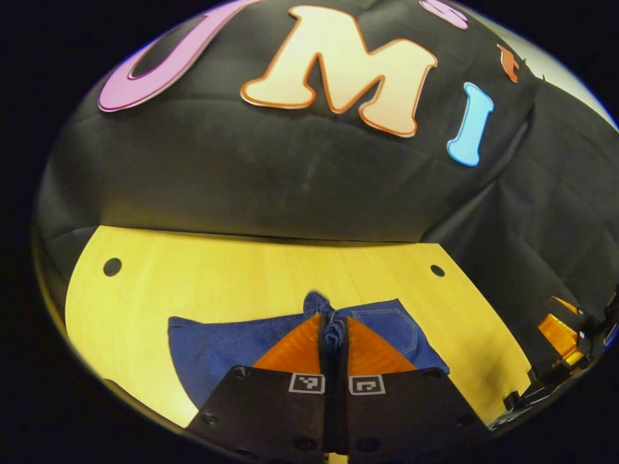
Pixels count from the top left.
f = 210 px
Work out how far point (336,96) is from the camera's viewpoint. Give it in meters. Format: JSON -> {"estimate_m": 0.272}
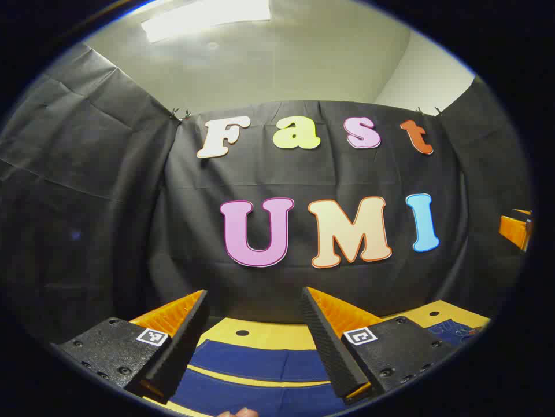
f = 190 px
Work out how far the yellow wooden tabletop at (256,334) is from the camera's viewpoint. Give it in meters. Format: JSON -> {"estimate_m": 0.572}
